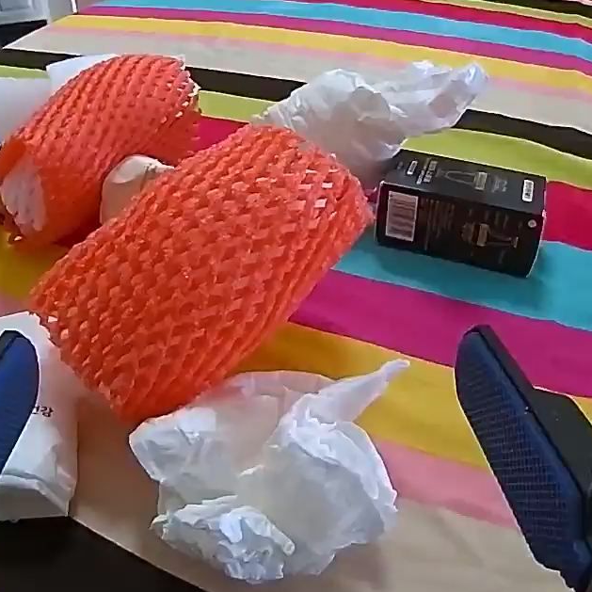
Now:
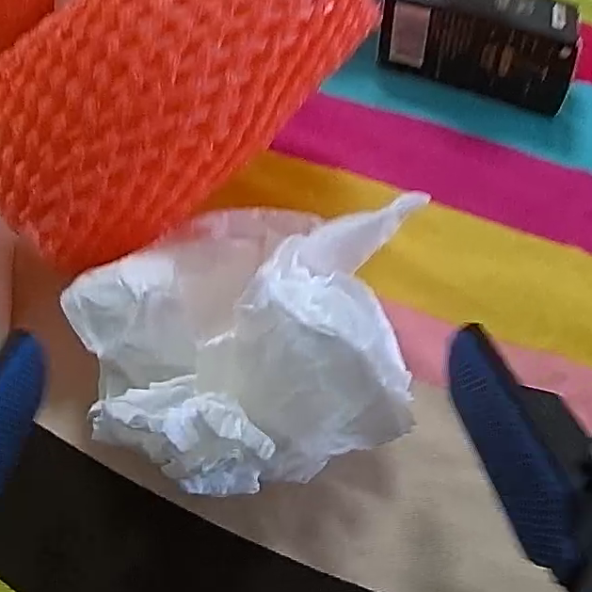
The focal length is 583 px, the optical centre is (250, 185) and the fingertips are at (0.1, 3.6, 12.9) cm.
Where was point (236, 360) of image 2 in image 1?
[265, 484]
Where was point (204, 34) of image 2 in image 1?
[238, 244]
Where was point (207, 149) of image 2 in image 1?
[240, 328]
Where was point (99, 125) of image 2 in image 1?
[158, 312]
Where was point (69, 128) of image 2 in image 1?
[135, 313]
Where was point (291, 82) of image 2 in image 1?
[303, 276]
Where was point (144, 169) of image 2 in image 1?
[193, 345]
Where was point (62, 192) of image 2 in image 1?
[129, 360]
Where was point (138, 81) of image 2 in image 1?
[188, 279]
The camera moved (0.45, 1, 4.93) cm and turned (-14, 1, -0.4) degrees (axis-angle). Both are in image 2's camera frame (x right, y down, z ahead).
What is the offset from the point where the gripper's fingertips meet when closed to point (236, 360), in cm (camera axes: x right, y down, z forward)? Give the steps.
Match in image 1: (265, 484)
Lens distortion: too large to triangulate
Depth ≈ 11.3 cm
Right of the camera = (x − centre x) × depth ÷ focal length = (236 − 250) × 11.3 ÷ 583 = -0.3 cm
Down from the camera = (y − centre y) × depth ÷ focal length = (360 − 185) × 11.3 ÷ 583 = 3.4 cm
Offset = (right, down, depth) − fingertips = (-0.3, 3.4, 11.3) − (0.1, 3.6, 12.9) = (-0.4, -0.2, -1.6) cm
Between the fingers? yes
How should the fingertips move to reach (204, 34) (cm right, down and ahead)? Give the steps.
Match in image 1: (238, 244)
Lens distortion: small
With the camera's turn undone = (238, 244) rotated by (14, -1, 0.4) degrees = (228, 101)
Disparity in y = 101 − 34 = 67 px
Pixels from centre = 101 − 185 = -84 px
Depth = (focal length × move down − pixels from centre × move ahead) ÷ disparity = (583 × 1 − (-84) × 4.93) ÷ 67 = (583 − (-414.12)) ÷ 67 = 997.12 ÷ 67 = 14.9 cm
Right of the camera = (x − centre x) × depth ÷ focal length = (204 − 250) × 14.9 ÷ 583 = -1.2 cm
Down from the camera = (y − centre y) × depth ÷ focal length = (34 − 185) × 14.9 ÷ 583 = -3.9 cm
Offset = (right, down, depth) − fingertips = (-1.2, -3.9, 14.9) − (0.1, 3.6, 12.9) = (-1.3, -7.5, 2.0) cm
Between the fingers? no
